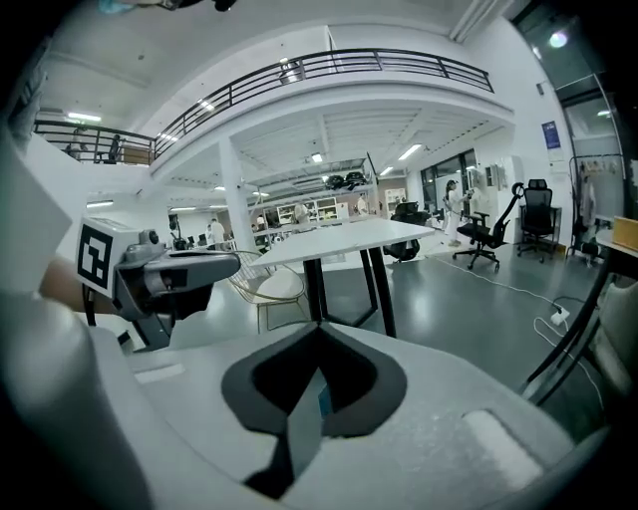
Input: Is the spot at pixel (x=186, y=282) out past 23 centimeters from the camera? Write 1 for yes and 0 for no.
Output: 0
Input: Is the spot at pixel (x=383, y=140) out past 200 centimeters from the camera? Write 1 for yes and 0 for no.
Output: 1
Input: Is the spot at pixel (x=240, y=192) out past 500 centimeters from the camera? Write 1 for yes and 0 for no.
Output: 0
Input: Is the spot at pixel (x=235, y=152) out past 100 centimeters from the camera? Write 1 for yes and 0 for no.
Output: 1
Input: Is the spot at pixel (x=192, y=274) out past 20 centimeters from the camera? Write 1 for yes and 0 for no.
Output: 0
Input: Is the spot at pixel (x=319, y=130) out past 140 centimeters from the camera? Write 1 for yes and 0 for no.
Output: 1
